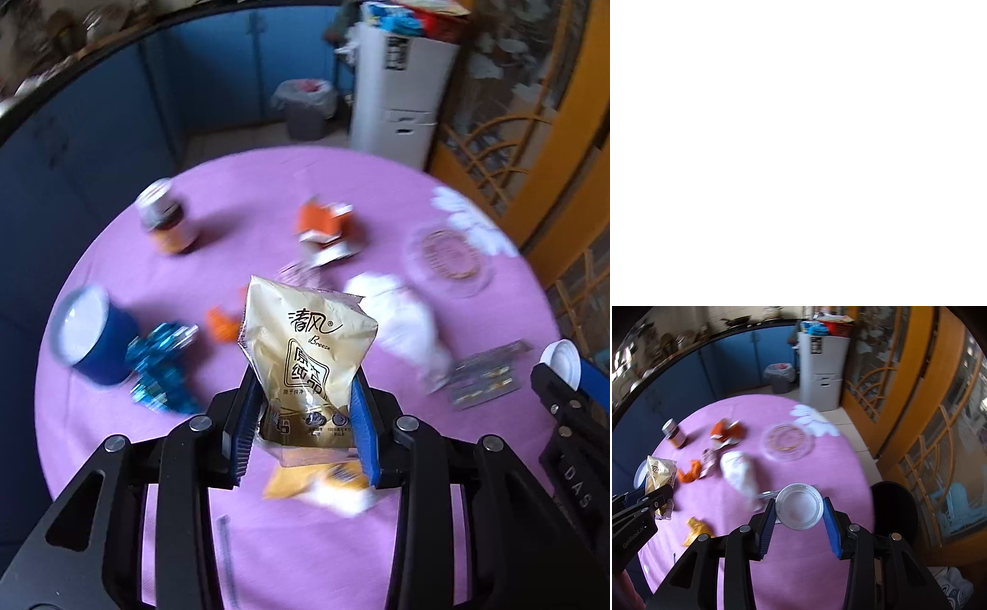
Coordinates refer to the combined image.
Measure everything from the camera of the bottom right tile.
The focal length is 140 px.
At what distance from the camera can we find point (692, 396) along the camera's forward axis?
0.74 meters

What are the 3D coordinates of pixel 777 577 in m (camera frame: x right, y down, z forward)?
(-0.028, 0.141, 0.137)

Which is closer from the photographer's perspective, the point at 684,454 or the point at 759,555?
the point at 759,555

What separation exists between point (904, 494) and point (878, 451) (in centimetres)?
58.7

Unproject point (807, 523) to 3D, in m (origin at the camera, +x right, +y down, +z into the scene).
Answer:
(0.007, 0.049, 0.112)

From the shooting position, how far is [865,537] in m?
0.07

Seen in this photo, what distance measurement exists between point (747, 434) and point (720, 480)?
10.2cm

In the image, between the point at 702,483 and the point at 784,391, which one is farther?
the point at 784,391

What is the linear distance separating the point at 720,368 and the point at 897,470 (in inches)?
72.99

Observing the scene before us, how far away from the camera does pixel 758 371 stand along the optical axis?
1.30 m

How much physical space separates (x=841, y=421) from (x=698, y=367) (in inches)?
51.71

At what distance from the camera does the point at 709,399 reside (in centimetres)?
102.0

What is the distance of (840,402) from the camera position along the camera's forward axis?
1.27 m

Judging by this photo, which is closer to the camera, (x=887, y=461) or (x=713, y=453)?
(x=713, y=453)

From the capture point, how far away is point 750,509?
188 mm

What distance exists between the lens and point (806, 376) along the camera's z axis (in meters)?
0.94

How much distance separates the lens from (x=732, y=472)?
0.19m
